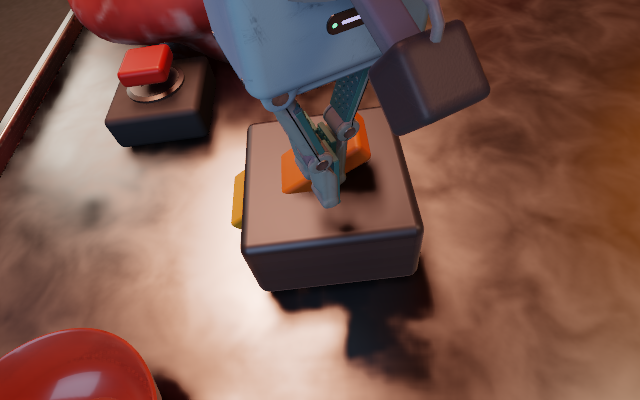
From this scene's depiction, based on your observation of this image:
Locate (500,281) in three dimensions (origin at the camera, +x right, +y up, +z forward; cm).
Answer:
(14.8, -6.7, 32.1)

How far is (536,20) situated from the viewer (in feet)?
1.745

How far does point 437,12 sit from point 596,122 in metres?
0.408

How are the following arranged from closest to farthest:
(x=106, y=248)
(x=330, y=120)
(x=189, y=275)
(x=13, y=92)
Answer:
(x=330, y=120) < (x=189, y=275) < (x=106, y=248) < (x=13, y=92)

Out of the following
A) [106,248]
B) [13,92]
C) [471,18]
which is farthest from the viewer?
[13,92]

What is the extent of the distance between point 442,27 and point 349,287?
261mm

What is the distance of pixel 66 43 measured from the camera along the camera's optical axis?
612 millimetres

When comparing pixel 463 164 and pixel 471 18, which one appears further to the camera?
pixel 471 18

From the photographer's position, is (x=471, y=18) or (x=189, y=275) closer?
(x=189, y=275)

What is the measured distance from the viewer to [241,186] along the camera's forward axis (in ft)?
1.113

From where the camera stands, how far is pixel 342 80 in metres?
0.209

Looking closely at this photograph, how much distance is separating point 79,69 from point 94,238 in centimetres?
33.3

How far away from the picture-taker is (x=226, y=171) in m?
0.429

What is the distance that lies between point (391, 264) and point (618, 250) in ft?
0.633

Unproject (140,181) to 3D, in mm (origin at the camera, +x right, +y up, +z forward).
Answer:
(-199, 21, 435)

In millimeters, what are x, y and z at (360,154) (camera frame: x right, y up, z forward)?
(28, 32, 274)

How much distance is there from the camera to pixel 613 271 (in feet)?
1.034

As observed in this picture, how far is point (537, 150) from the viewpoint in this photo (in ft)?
1.305

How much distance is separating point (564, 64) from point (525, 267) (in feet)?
0.956

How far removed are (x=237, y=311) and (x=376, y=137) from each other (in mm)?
188

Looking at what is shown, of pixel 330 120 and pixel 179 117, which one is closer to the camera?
pixel 330 120

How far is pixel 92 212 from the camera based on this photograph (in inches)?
16.36

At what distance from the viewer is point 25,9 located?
279.4cm
